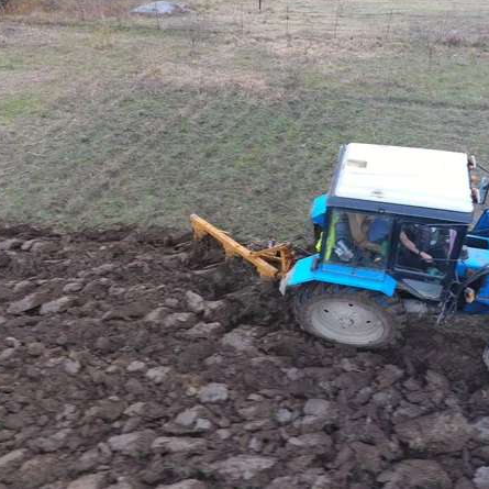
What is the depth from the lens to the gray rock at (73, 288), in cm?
653.5
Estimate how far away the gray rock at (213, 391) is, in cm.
510.5
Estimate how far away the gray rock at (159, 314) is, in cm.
600.8
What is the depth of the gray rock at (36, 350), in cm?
551.4
